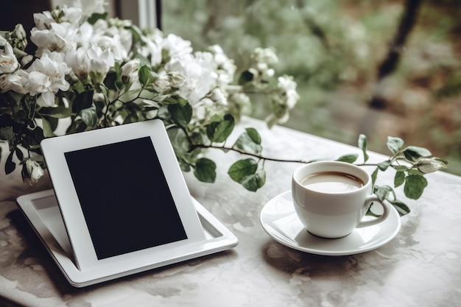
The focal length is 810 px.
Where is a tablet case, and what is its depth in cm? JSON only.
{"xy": [62, 249], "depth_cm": 86.1}
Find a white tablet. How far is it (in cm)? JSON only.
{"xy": [119, 200], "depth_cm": 86.7}
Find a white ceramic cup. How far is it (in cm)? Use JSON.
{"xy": [333, 202], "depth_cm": 83.2}
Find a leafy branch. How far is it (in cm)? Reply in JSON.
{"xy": [256, 171], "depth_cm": 94.9}
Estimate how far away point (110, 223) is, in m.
0.853
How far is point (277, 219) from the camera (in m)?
0.908
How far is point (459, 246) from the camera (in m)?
0.892
